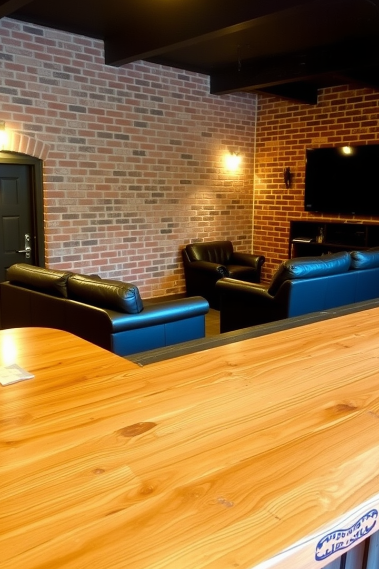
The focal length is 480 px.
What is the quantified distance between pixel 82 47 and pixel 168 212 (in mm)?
2030

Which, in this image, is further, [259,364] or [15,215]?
[15,215]

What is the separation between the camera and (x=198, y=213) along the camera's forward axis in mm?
6202

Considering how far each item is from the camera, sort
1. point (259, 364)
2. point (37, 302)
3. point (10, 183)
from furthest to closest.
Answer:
point (10, 183) > point (37, 302) > point (259, 364)

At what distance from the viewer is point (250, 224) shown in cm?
713

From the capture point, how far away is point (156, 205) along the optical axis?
223 inches

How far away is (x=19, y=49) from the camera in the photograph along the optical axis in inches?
168

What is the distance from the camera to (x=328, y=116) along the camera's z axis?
6.29 meters

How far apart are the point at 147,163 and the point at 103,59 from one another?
1.18 metres

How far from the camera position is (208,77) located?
5971 millimetres

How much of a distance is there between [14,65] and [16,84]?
168 mm

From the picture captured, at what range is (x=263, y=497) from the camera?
2.34ft

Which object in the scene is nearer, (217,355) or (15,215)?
(217,355)

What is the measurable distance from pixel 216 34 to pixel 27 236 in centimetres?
254

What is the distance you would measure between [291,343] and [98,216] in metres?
4.00

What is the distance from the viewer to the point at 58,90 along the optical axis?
15.1 ft

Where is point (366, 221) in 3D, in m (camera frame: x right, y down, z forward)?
(2.17, -0.78, 5.97)

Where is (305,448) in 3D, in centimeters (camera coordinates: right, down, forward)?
(20, 28, 85)

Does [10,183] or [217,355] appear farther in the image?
[10,183]

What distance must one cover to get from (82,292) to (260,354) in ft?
6.25

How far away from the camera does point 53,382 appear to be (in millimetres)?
1155

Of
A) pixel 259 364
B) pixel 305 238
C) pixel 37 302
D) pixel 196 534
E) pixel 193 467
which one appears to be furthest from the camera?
pixel 305 238

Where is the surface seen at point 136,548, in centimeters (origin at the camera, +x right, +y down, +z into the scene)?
(-7, 33, 61)
